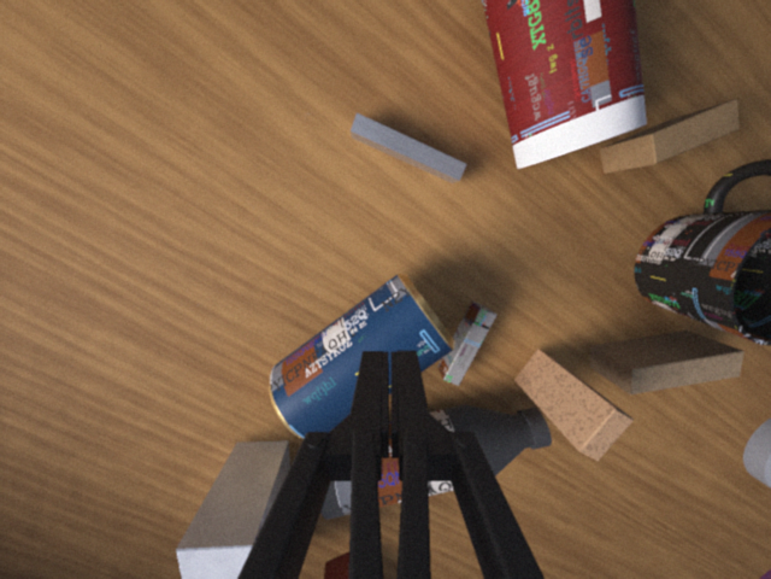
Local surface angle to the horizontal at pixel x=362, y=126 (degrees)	0°
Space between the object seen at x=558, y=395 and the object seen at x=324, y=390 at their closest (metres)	0.087 m
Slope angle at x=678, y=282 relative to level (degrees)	86°
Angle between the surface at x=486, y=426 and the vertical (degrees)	24°
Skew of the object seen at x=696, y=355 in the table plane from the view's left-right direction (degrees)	8°
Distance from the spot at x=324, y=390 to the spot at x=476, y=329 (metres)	0.122 m
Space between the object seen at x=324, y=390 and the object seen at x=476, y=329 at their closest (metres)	0.016 m
